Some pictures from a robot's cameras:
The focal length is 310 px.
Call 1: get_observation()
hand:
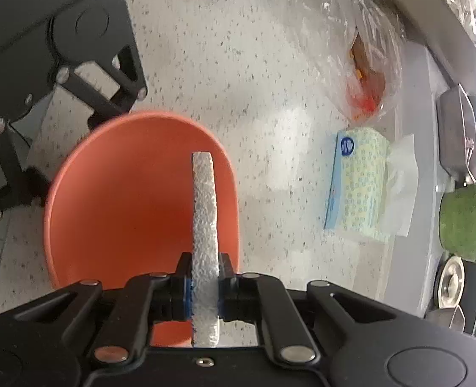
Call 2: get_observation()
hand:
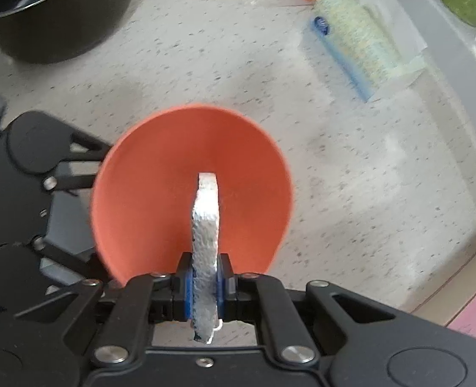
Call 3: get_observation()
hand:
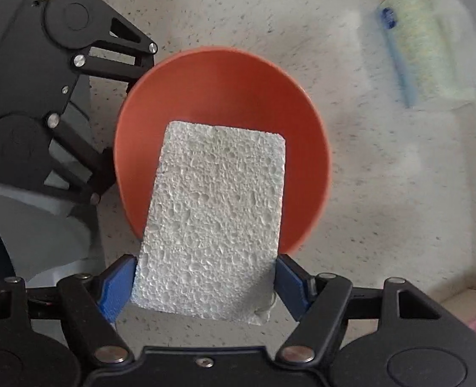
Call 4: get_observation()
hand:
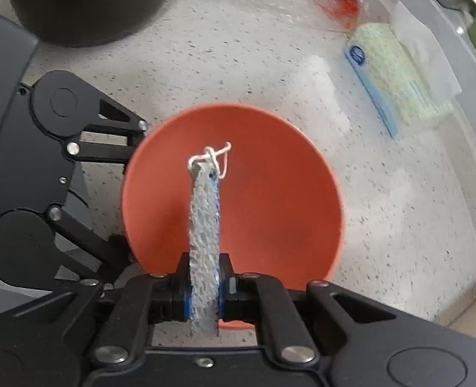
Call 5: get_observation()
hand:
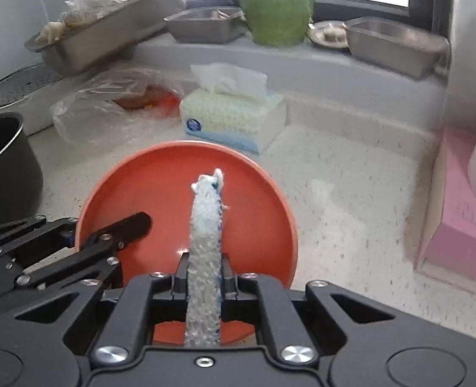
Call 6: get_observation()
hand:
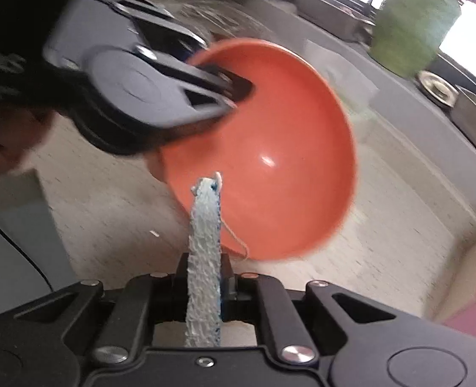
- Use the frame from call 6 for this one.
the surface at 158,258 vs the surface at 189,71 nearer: The surface at 189,71
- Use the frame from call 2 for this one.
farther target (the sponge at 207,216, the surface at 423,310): The surface at 423,310
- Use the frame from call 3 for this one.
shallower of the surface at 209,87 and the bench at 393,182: The surface at 209,87
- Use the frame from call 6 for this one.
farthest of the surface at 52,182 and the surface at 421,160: The surface at 421,160
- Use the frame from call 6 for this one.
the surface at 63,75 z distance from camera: 8.5cm
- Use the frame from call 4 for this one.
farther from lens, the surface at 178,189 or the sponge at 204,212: The surface at 178,189
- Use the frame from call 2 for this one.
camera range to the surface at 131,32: 33.1cm
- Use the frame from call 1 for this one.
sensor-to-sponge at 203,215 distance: 13.4cm
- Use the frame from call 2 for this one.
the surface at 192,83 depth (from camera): 32.1cm
